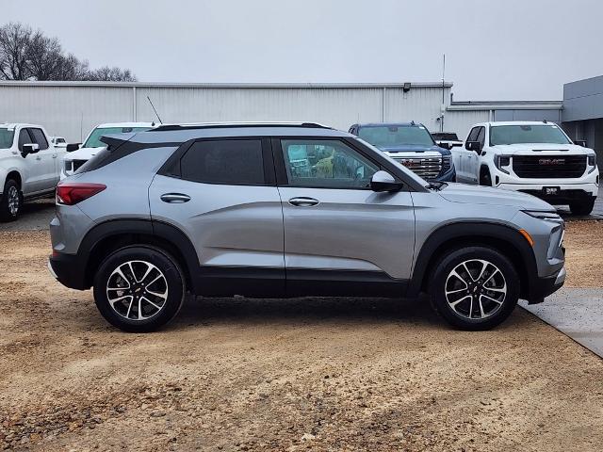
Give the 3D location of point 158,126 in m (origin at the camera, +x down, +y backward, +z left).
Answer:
(-0.91, -6.76, 1.30)

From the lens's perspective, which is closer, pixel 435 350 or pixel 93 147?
pixel 435 350

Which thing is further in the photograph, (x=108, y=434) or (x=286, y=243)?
(x=286, y=243)

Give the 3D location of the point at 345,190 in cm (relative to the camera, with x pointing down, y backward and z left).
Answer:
(-30, -620, -37)

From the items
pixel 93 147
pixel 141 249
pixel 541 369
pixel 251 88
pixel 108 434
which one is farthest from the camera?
pixel 251 88

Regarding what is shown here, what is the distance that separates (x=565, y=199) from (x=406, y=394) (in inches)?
439

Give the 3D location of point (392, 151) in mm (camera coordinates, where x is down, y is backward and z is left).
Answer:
(-1436, -14172, -1743)

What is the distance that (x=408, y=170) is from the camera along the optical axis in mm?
6406

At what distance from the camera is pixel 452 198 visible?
6242 mm

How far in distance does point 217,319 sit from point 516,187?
9.30 meters

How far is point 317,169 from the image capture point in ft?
20.7

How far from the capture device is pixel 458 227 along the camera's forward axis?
20.1 feet

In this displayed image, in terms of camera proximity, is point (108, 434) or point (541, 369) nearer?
point (108, 434)

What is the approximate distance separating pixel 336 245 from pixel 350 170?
2.17 ft

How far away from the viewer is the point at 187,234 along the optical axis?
6129mm

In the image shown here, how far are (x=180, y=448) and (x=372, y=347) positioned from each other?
2237mm

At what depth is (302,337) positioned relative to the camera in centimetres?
610

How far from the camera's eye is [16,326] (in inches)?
257

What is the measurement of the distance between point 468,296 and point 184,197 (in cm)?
251

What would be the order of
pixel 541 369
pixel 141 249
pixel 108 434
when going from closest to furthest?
pixel 108 434, pixel 541 369, pixel 141 249

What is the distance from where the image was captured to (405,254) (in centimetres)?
612

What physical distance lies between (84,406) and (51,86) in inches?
1091

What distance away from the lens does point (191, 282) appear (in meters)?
6.23
